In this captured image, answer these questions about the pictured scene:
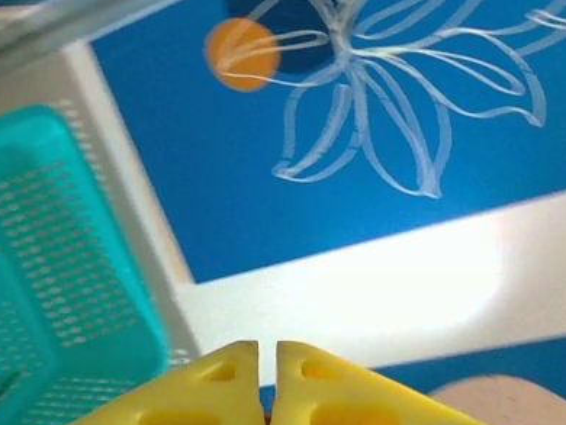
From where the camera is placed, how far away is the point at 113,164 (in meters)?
0.535

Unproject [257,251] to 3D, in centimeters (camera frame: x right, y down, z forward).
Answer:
(-2.4, 3.5, 53.3)

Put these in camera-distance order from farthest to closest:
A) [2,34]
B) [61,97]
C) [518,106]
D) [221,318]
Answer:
[221,318] > [61,97] > [2,34] > [518,106]

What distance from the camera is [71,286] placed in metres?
0.514

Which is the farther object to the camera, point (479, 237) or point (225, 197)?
point (225, 197)

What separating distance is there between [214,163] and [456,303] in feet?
0.801

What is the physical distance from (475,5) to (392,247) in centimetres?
20.8

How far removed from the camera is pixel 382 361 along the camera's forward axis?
545 millimetres

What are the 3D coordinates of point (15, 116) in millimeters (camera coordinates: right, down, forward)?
(-205, -73, 423)

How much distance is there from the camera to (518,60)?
420 millimetres

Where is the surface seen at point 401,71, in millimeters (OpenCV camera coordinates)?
(92, -110, 442)

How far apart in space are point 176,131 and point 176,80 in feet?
0.151

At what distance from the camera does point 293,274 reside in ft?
1.750

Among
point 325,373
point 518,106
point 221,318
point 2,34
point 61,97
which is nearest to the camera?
point 325,373

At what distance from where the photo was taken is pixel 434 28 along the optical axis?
1.393 ft

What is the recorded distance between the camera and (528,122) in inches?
17.13

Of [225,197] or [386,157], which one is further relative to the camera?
[225,197]

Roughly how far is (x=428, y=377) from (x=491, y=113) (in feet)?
0.817

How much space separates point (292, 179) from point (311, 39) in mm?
120

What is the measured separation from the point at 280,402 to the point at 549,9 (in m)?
0.415

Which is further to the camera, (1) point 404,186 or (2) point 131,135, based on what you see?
(2) point 131,135

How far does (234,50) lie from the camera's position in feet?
1.529

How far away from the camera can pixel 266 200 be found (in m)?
0.512
